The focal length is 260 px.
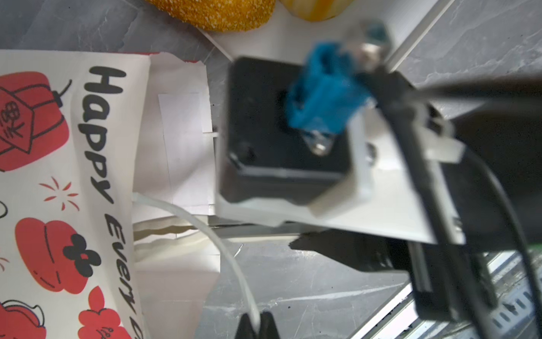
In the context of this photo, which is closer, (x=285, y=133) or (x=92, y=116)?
(x=285, y=133)

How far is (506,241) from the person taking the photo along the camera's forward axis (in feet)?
0.30

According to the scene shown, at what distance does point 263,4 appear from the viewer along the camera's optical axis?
0.22 metres

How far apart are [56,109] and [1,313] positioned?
15.7 centimetres

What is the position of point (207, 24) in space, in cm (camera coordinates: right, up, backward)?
(-5.4, 11.4, -21.9)

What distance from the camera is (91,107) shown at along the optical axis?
0.16m

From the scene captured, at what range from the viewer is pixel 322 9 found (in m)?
0.23

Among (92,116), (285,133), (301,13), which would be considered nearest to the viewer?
(285,133)

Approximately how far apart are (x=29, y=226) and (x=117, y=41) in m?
0.18

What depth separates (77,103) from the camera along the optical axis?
0.16 metres

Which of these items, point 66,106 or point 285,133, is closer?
point 285,133

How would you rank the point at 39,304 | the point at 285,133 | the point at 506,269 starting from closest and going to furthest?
the point at 285,133 → the point at 39,304 → the point at 506,269

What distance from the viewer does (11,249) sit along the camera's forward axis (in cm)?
17.0

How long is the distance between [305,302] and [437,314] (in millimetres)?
243

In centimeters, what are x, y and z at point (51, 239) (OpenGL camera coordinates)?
(-15.4, -4.6, -17.0)

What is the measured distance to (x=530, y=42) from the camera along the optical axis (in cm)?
26.4

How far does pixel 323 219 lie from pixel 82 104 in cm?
16.3

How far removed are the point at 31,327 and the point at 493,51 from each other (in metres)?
0.47

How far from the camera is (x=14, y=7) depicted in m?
0.25

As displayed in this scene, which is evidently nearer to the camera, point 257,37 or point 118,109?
point 118,109

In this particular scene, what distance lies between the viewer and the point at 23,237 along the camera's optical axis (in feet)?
0.55

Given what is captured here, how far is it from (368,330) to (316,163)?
33.3 centimetres

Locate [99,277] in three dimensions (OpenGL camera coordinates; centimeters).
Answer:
(-12.4, -7.4, -17.6)
